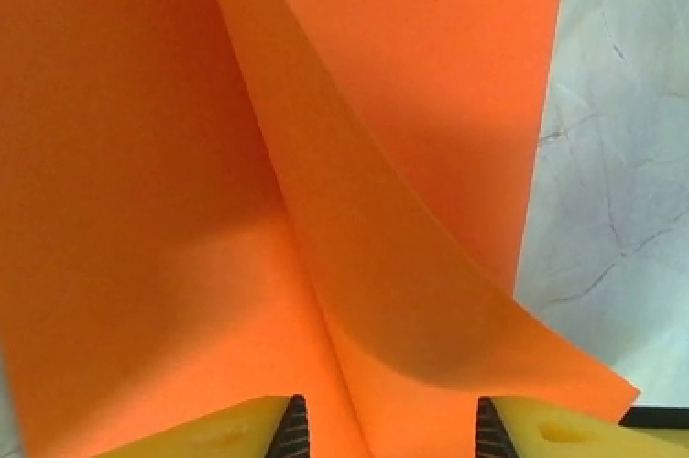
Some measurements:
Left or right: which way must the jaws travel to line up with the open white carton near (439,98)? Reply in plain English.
I can't tell, because I don't see any open white carton.

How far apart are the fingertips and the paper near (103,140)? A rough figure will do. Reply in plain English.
My estimate: 5 centimeters.

